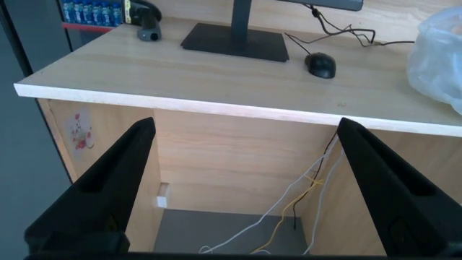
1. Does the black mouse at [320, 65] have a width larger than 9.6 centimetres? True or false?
False.
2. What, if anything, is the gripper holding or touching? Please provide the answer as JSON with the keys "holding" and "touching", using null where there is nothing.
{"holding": null, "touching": null}
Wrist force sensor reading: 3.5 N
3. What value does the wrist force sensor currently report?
3.5 N
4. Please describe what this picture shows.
The picture shows a wooden counter with a light top bearing a monitor stand, a black handheld device, some blue items and a translucent plastic bag, with several cables hanging beneath it and black gripper fingers in the foreground.
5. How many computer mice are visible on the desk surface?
One computer mouse.
